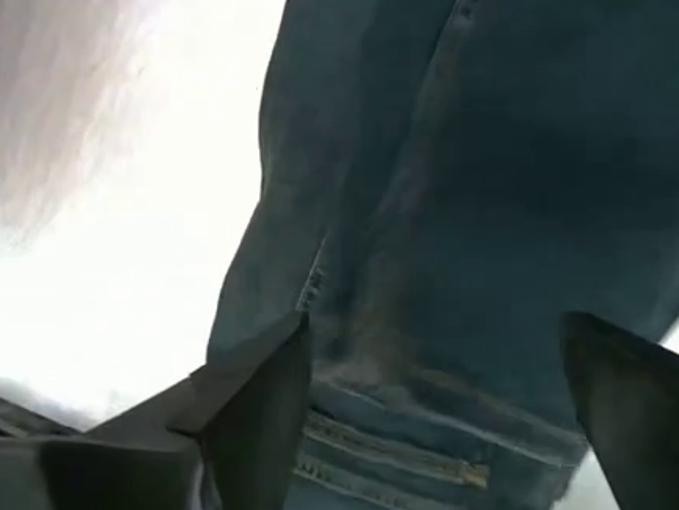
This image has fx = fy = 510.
Query: Guess how far the surface at x=367, y=92 is from the lens. I need it in cm.
Result: 27.0 cm
Query: What is the distance between the camera and the surface at x=145, y=395? I need it in cm.
Result: 36.7 cm
Query: Any idea how far the surface at x=667, y=123 is from the surface at x=632, y=403? I need it in cm.
Result: 23.1 cm
Query: Could you check which is nearer to the camera, the surface at x=632, y=403 or the surface at x=403, y=77?
Result: The surface at x=632, y=403
Query: Give the range difference of the surface at x=667, y=123 relative to the surface at x=676, y=491. I need it in cm.
Result: 18.2 cm
